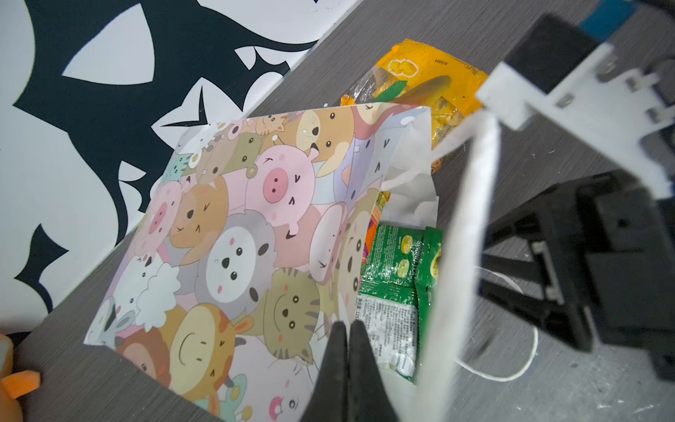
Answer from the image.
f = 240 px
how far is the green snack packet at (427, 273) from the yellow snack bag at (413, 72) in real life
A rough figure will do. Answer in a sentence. It comes to 22 cm.
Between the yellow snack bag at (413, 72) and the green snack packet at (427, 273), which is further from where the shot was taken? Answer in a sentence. It would be the yellow snack bag.
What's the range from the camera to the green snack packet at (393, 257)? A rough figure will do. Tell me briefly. Roughly 25 cm.
